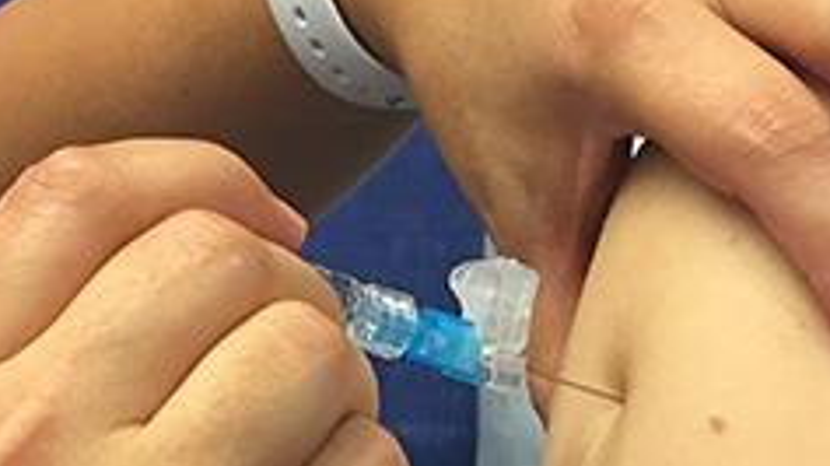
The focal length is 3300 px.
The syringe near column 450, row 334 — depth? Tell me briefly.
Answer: Somewhere near 19 inches.
